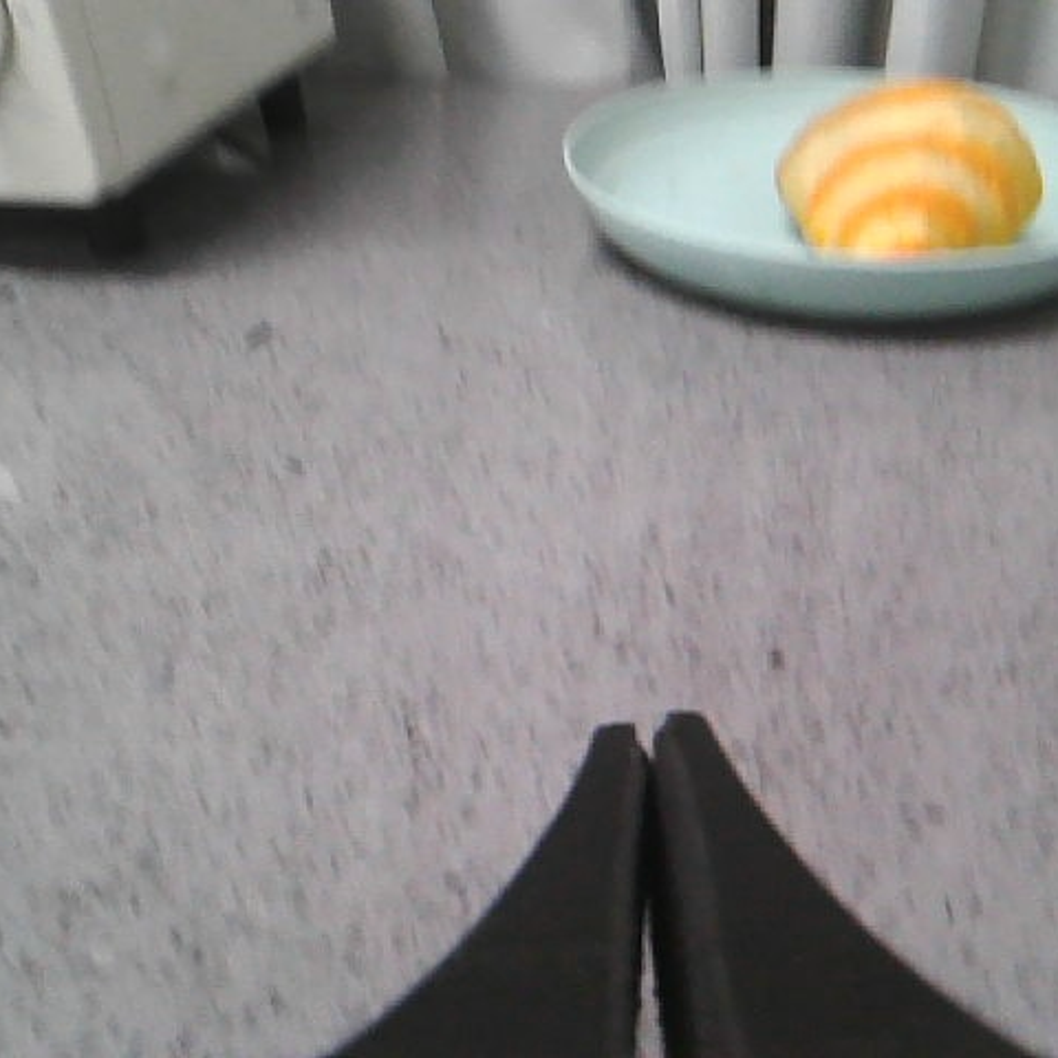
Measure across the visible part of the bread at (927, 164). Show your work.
Actual size ≈ 8.1 cm
Edges: (776, 181), (1033, 153)
Apparent size = √((1033 − 776)² + (181 − 153)²) = 259 px
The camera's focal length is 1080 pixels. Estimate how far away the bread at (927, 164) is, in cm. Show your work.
Depth = focal length × actual size ÷ apparent size = 1080 × 8.1 ÷ 259 = 33.8 cm
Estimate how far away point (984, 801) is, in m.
0.181
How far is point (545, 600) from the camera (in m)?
0.221
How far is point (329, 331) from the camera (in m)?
0.319
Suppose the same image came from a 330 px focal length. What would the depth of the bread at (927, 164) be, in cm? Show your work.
Depth = focal length × actual size ÷ apparent size = 330 × 8.1 ÷ 259 = 10.3 cm
